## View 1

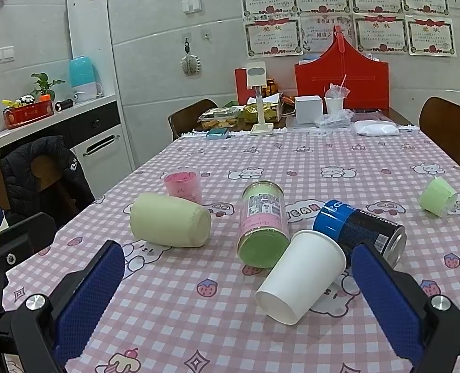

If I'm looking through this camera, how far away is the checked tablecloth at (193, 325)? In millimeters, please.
291

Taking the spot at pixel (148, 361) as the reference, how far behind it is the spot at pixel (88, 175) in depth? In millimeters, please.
1171

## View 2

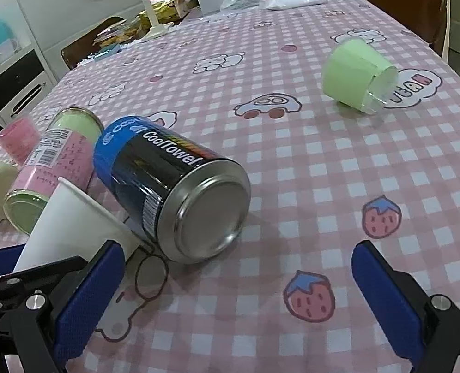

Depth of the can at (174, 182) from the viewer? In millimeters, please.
135

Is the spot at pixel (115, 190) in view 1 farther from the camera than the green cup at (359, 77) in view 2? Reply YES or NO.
YES

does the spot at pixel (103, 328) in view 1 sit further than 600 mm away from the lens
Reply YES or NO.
NO

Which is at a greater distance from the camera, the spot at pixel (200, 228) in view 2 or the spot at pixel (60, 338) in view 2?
spot at pixel (200, 228) in view 2

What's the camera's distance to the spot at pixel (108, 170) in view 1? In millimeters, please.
1585

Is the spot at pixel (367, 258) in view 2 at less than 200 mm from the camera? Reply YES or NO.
YES

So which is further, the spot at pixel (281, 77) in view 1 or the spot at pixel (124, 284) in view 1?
spot at pixel (281, 77) in view 1

